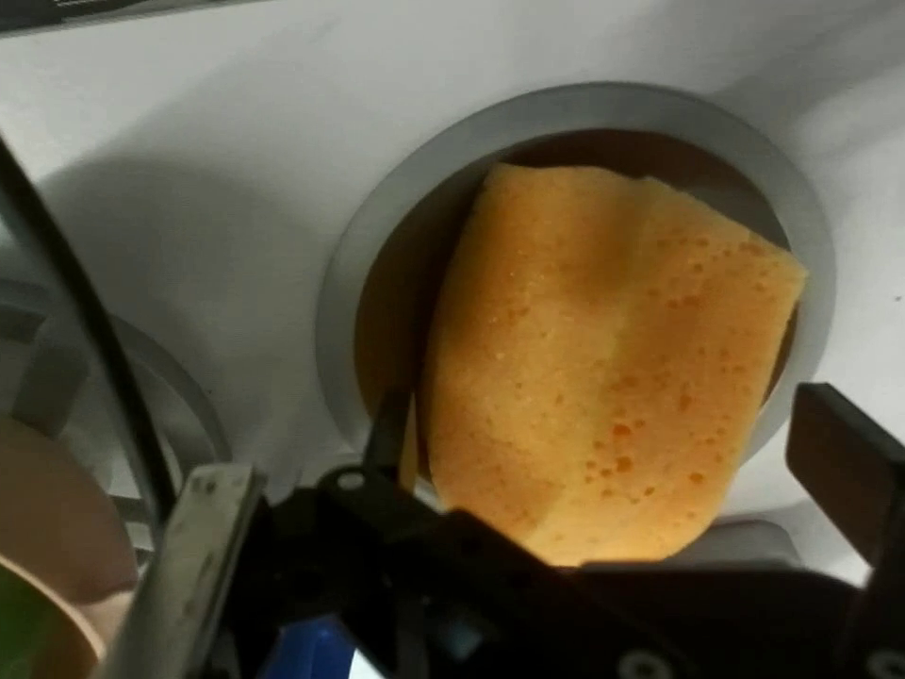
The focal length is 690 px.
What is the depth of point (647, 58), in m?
0.179
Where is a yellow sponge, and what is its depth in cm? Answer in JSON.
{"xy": [607, 359], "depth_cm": 18.0}
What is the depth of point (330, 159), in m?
0.189
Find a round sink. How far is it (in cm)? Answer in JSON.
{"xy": [808, 217], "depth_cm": 20.3}
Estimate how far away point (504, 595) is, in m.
0.083
